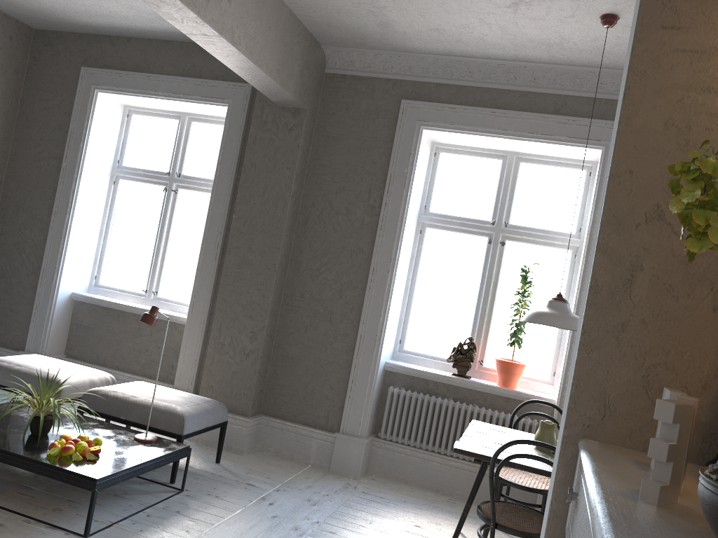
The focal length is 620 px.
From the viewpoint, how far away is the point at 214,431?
492 centimetres

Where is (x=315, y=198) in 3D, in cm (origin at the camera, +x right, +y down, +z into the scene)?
(-58, -58, 507)

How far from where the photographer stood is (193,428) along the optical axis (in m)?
4.11

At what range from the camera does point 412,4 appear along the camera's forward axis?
3957 millimetres

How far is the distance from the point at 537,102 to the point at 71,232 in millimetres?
4232

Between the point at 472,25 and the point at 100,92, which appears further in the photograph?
the point at 100,92

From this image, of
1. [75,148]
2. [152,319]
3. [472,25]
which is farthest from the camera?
[75,148]

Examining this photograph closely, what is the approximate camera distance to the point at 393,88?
4958 millimetres

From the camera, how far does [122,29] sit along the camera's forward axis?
5.47 meters

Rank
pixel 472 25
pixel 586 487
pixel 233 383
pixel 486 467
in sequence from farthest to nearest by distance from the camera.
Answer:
pixel 233 383, pixel 472 25, pixel 486 467, pixel 586 487

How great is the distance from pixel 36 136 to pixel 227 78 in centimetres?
202

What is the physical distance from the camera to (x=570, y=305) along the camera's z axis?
4844 mm

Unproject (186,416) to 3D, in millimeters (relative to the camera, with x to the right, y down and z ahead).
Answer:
(-1299, 964, 4056)

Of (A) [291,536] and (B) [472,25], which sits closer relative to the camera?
(A) [291,536]

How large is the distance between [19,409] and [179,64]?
3.14 meters

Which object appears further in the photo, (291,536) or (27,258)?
(27,258)

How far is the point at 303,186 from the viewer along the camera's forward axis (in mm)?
5095

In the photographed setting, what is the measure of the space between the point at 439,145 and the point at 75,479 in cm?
357

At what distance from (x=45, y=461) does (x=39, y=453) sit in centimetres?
13

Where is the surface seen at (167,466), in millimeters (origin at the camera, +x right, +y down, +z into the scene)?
(-1508, 1366, 4283)

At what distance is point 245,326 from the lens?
194 inches

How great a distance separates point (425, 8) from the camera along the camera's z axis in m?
3.97
